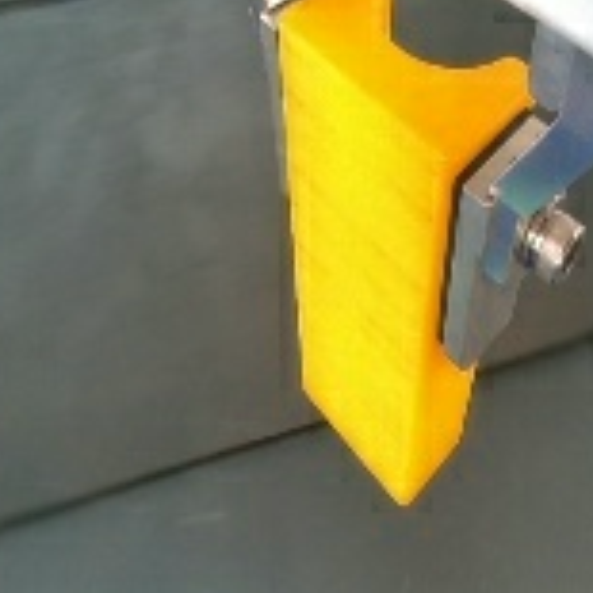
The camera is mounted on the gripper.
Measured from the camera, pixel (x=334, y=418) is one hundred eighty-six millimetres away.
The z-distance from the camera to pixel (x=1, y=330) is three hundred fifty-two millimetres.
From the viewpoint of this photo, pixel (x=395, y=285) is one hundred thirty-one millimetres away.
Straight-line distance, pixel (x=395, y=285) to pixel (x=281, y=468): two hundred fifty-five millimetres.
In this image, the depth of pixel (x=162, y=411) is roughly three hundred sixty-five millimetres.
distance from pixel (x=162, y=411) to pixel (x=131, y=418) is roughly eighteen millimetres
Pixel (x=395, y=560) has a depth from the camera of three hundred thirty-three millimetres.
